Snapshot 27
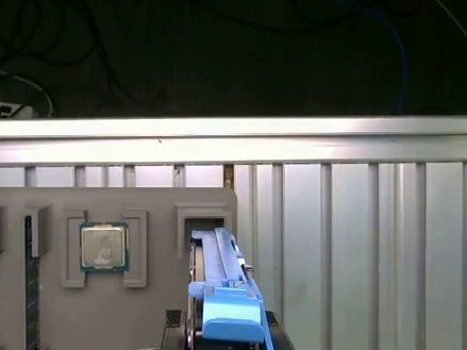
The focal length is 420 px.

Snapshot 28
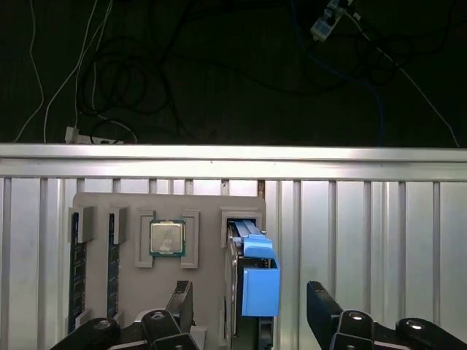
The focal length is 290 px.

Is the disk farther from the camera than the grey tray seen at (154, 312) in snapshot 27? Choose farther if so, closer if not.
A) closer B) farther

A

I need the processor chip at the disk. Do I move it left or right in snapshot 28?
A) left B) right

B

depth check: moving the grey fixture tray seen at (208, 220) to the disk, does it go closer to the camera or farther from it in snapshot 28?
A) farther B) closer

B

